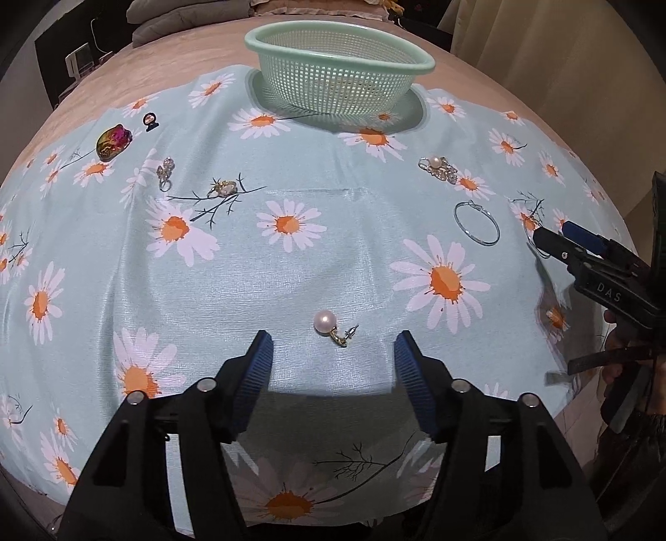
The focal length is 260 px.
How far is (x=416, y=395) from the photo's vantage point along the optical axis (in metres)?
0.085

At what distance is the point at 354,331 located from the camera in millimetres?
127

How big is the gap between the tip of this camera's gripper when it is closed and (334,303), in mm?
18

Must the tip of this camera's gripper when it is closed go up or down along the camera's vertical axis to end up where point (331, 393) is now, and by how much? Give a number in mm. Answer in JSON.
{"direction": "down", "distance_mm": 24}

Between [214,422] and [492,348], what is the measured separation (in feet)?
0.504

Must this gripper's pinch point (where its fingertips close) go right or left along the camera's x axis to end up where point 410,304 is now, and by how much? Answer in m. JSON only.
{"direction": "right", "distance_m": 0.043}

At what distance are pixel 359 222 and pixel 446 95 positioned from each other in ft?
0.979

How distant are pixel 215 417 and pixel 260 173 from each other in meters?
0.161

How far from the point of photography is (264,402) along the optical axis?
0.107m

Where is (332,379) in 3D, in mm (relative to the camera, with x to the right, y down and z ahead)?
(1, 53, 116)

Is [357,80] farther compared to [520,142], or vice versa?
[520,142]

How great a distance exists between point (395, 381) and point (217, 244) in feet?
0.405

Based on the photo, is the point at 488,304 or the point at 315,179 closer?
the point at 488,304

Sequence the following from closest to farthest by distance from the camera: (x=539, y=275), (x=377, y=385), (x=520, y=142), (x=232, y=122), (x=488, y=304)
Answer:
(x=377, y=385), (x=488, y=304), (x=539, y=275), (x=232, y=122), (x=520, y=142)

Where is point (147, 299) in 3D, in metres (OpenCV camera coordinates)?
(-0.102, 0.016, 0.115)

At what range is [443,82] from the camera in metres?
0.338

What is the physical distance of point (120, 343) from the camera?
0.101 metres

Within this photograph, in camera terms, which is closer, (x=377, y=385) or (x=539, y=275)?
(x=377, y=385)

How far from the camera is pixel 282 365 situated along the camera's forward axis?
0.380 ft

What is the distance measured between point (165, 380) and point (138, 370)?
18mm

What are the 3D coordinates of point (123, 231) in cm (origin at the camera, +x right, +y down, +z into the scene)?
(-14.3, -2.7, 13.2)

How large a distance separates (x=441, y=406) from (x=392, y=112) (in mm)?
286

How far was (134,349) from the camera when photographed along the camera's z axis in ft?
0.334

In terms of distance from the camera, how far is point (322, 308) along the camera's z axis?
13.0 centimetres

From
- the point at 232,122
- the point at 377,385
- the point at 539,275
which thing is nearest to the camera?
the point at 377,385

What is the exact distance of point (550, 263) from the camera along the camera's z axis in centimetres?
17.3

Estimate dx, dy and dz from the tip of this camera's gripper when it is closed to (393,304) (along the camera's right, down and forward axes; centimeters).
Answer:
(3.3, -1.7, 0.4)
